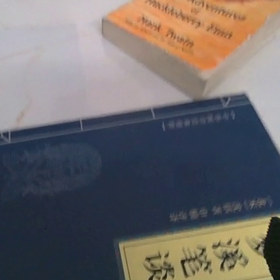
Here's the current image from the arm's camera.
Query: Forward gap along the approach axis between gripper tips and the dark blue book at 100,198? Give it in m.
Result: 0.086 meters
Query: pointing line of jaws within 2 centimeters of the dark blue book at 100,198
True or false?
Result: False
